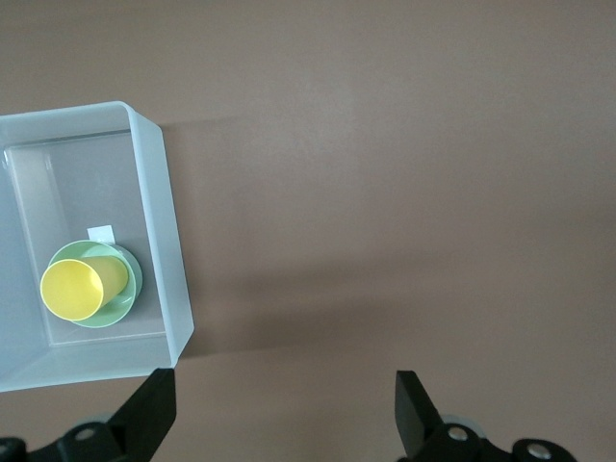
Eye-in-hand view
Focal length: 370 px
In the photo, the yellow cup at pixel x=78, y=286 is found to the left of the gripper.
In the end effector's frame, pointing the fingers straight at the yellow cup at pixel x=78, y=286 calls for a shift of 27.5 centimetres left and 2.6 centimetres down.
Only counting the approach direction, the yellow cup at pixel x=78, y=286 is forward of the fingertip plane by 28.7 centimetres.
